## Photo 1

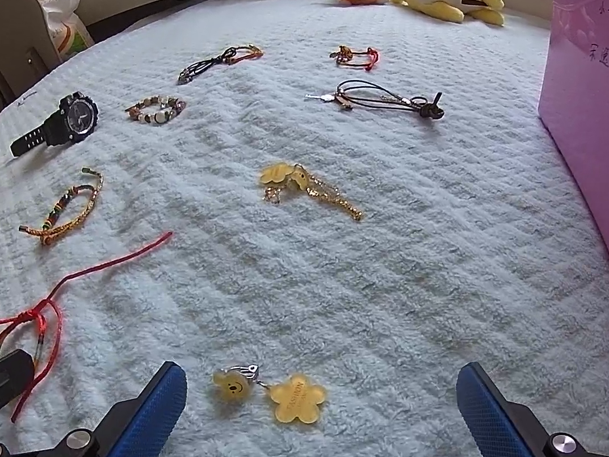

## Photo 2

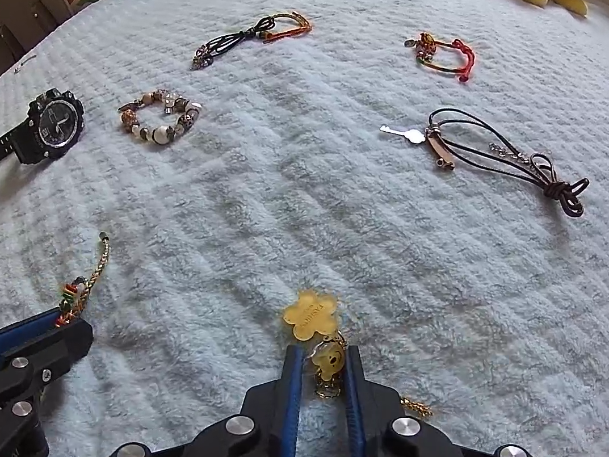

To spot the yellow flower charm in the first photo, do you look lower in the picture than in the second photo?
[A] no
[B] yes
B
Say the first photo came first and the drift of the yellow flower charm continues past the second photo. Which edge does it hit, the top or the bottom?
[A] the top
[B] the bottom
A
